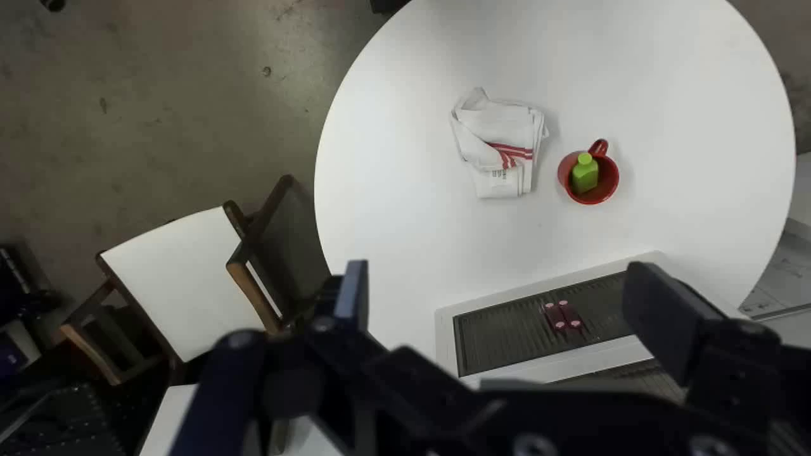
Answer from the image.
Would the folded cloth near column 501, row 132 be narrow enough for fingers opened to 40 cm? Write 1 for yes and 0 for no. 1
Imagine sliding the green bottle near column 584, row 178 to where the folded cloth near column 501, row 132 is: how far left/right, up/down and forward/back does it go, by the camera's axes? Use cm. left by 15.9, up by 8.4 and back by 1.2
